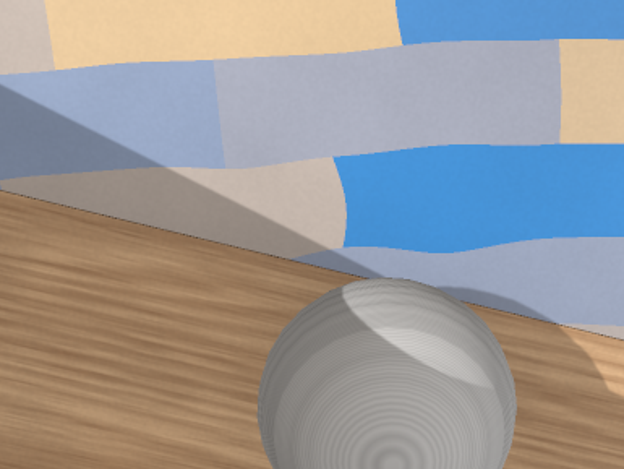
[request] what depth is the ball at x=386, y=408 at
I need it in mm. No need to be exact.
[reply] Somewhere near 134 mm.
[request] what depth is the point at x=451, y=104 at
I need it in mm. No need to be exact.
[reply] Somewhere near 163 mm.
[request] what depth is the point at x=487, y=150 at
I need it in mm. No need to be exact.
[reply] Somewhere near 164 mm.
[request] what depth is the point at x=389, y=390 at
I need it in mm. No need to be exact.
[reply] Somewhere near 134 mm.
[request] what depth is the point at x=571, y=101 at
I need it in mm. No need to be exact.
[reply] Somewhere near 162 mm.
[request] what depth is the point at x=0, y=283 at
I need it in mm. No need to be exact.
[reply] Somewhere near 172 mm.
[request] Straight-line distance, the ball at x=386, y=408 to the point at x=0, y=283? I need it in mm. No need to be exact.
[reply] Around 75 mm, point to point.
